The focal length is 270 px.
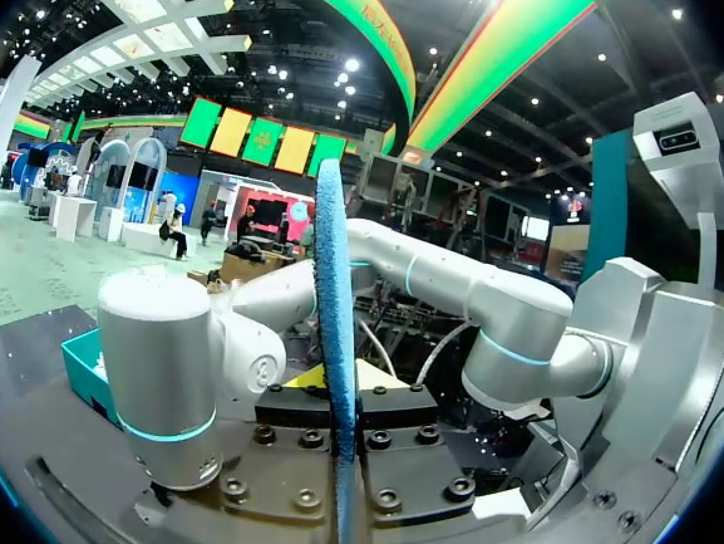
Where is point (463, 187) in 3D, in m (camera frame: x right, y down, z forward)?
(0.946, -0.775, 2.257)

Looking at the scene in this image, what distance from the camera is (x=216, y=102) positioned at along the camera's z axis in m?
5.415

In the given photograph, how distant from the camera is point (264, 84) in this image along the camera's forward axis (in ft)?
18.014

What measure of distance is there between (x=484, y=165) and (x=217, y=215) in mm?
7533

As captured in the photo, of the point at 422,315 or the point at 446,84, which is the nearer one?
the point at 422,315

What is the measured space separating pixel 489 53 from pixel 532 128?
281.3 centimetres

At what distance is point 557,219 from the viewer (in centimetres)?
582.8

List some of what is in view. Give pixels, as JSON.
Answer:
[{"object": "insole", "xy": [333, 279]}]

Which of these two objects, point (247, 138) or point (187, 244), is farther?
point (247, 138)

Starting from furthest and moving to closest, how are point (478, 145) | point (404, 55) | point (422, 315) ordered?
1. point (478, 145)
2. point (404, 55)
3. point (422, 315)

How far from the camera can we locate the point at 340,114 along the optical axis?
631.6cm

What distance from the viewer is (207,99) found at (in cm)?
528.6

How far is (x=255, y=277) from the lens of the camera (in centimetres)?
296.1

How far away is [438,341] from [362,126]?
20.427 ft

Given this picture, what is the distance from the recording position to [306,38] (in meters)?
3.684

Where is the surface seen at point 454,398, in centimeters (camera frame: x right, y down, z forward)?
(92.3, 126.4, 231.7)

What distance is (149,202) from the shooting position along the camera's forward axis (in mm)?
4566

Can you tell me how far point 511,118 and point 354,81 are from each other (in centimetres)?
364.5
